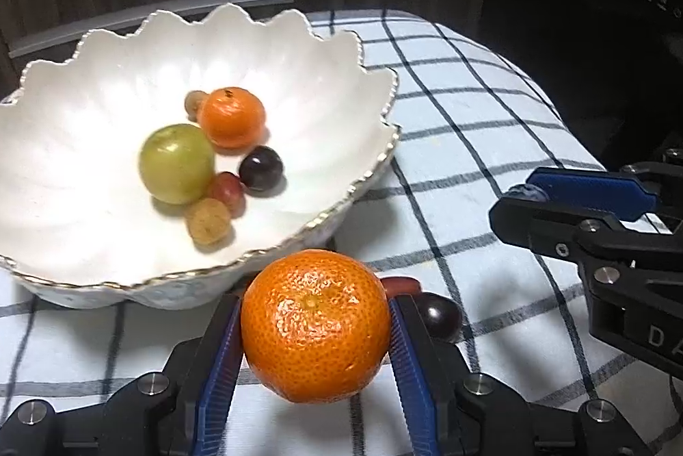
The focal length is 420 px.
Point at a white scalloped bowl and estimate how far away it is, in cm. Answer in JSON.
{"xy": [45, 172], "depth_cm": 25.6}
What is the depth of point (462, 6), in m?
0.806
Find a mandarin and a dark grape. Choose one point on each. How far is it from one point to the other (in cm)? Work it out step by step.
Mandarin: pixel (313, 326), depth ≈ 10.0 cm
Dark grape: pixel (439, 313), depth ≈ 18.0 cm
Offset across the image ≈ 6.1 cm
Depth offset = 18.0 - 10.0 = 8.0 cm
Distance = √(offset across the image² + depth offset²) = √(6.1² + 8.0²) = 10.1 cm
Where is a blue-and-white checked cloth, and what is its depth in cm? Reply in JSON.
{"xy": [455, 115], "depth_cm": 32.4}
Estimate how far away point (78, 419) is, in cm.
6.7
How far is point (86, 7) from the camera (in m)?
0.633
